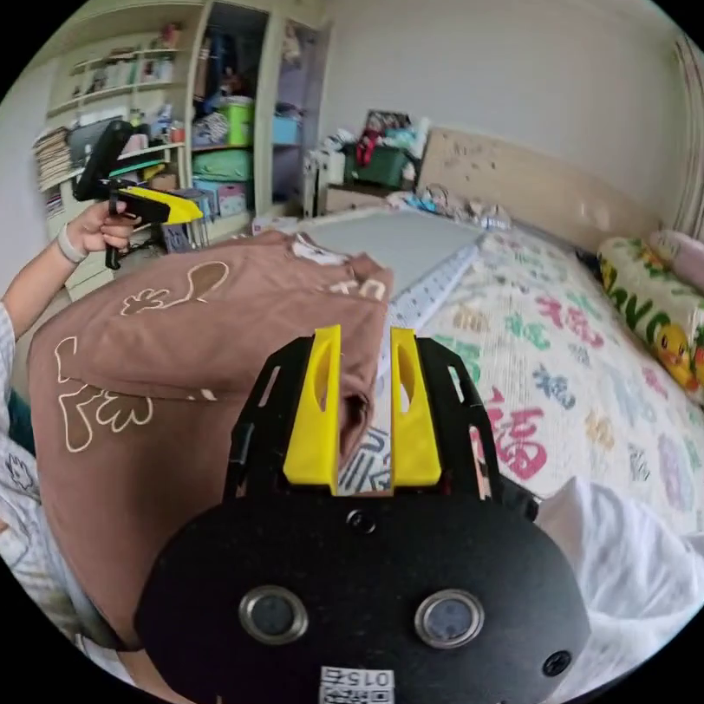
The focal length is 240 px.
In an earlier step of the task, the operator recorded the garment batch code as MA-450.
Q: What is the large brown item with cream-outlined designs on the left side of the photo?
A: It is a brown long-sleeved garment that resembles a sweatshirt.
Q: is the spot at pixel 348,147 closer than 400 cm to the camera
Yes or no?
A: Yes.
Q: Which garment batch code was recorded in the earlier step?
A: MA-450
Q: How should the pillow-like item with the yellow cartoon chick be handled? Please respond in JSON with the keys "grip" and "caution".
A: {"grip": "Pinch a fold of the fabric gently but securely", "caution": "Lift slowly and avoid pulling hard on the cover"}
Q: does the bed located at 572,399 sit further than 50 cm away from the lens
Yes or no?
A: No.
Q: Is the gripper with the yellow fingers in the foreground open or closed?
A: It is open.
